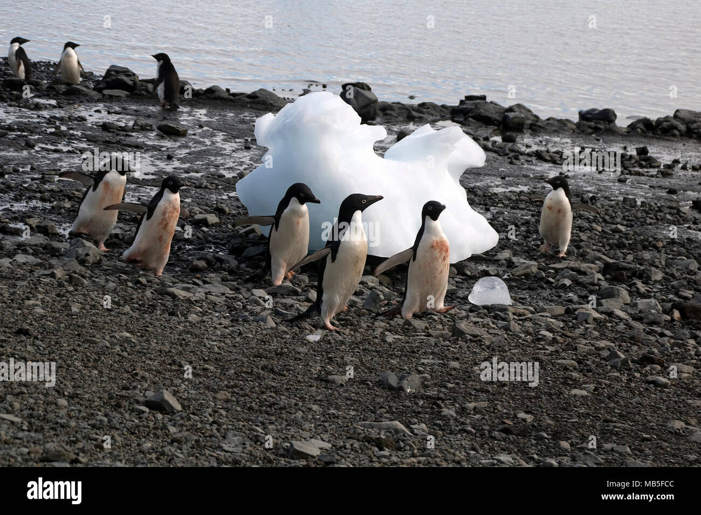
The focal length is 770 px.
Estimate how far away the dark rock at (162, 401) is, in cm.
382.6
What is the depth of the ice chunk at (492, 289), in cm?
619.5
